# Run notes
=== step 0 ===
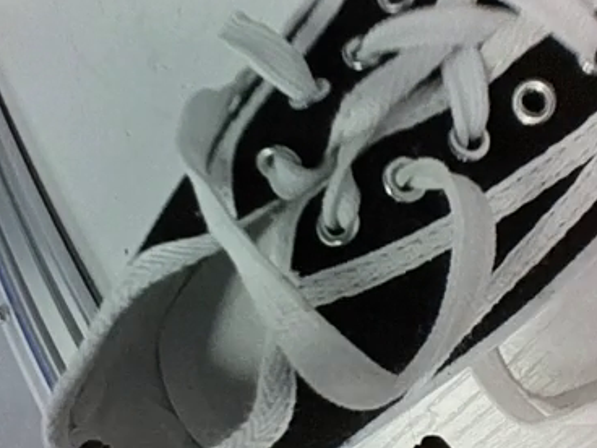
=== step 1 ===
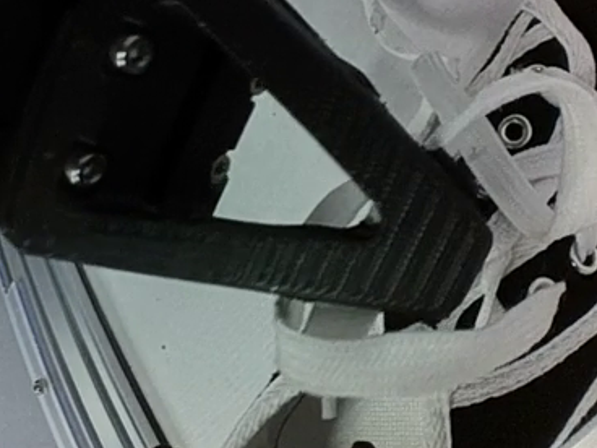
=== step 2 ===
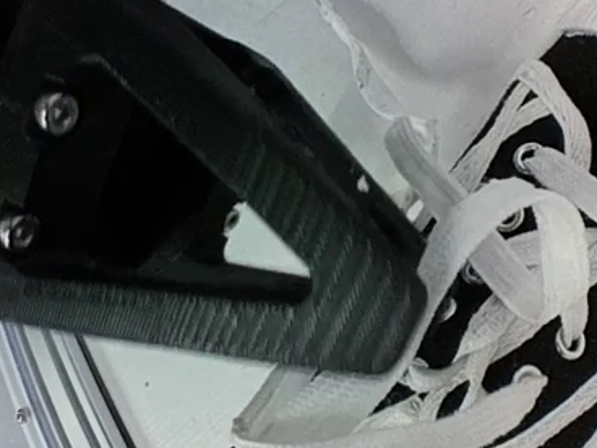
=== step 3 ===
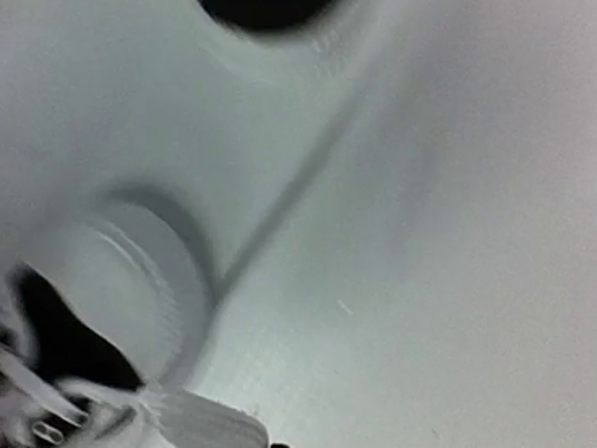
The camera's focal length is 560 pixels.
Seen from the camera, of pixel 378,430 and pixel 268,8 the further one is pixel 378,430.
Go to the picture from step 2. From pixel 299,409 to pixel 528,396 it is 5.3cm.
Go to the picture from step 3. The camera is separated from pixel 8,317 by 21.4cm.
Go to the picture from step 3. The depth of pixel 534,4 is 23.5cm.
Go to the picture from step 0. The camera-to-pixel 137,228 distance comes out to 24.5cm.
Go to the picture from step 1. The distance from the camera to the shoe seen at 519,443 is 12.1cm.
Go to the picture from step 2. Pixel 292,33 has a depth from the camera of 23.9cm.
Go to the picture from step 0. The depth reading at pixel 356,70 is 10.3cm.
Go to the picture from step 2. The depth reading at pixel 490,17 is 18.5cm.
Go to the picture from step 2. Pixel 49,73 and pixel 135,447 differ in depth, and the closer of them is pixel 49,73.
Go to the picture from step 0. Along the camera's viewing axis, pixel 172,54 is 22.3cm out.
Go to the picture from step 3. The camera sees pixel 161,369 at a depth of 22.0cm.
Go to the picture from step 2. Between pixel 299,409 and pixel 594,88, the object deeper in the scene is pixel 594,88.
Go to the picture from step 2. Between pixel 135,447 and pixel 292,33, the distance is 23.1cm.
